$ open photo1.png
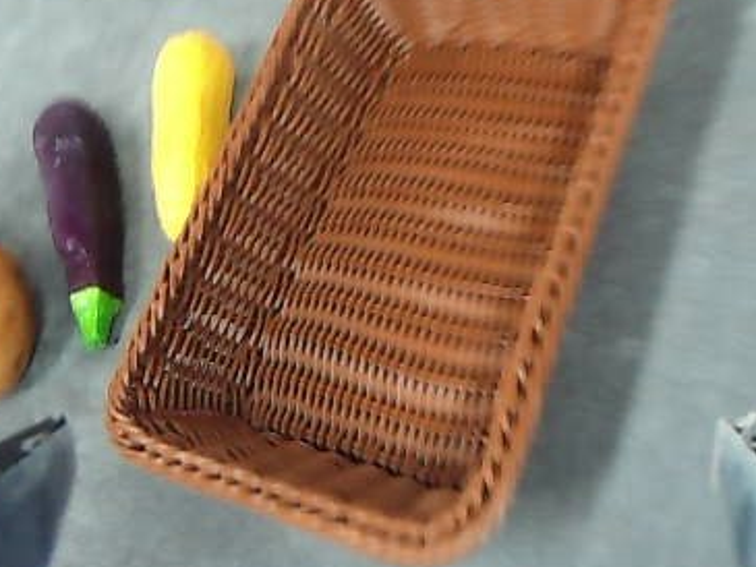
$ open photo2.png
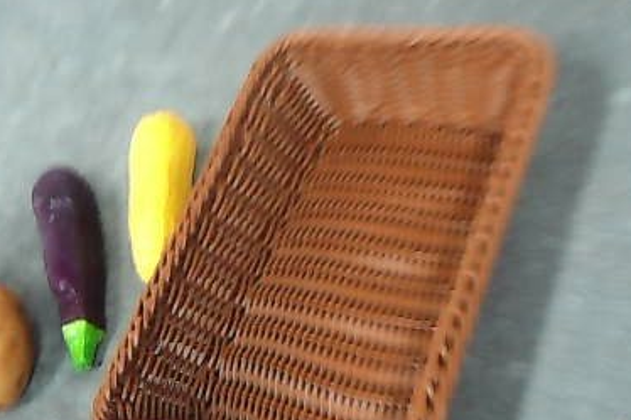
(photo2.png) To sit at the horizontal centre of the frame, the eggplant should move right.
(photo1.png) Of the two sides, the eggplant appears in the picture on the left.
